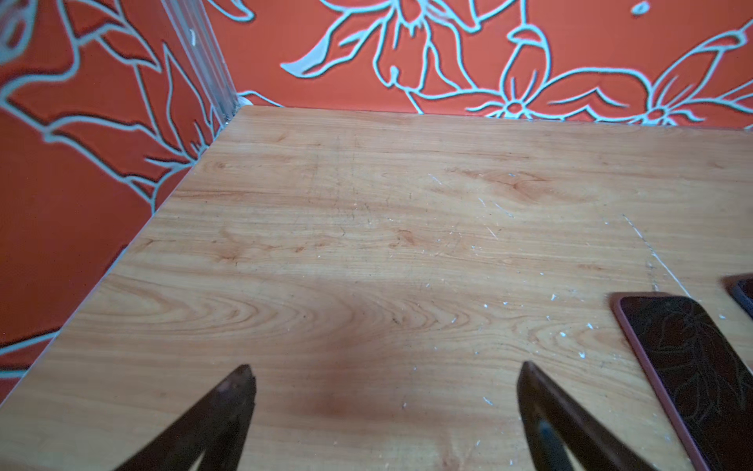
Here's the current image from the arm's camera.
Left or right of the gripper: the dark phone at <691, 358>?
right
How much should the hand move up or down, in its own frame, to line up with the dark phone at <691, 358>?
down by 9.2 centimeters
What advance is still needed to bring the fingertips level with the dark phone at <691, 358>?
roughly 7.7 centimeters
